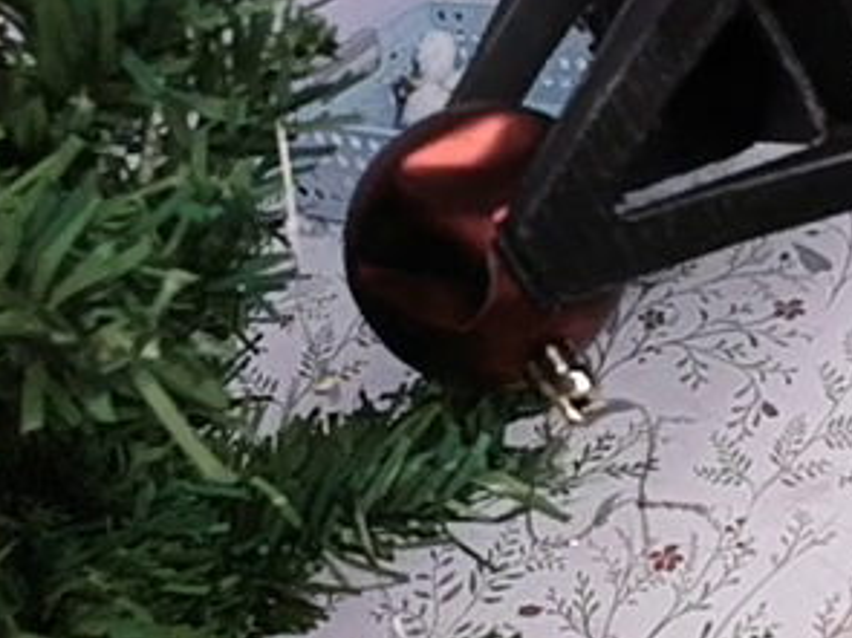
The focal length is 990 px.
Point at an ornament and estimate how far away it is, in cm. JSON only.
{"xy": [440, 295], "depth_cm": 14.8}
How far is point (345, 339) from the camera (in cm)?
55.1
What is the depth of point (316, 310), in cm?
57.7
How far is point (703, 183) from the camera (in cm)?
14.9
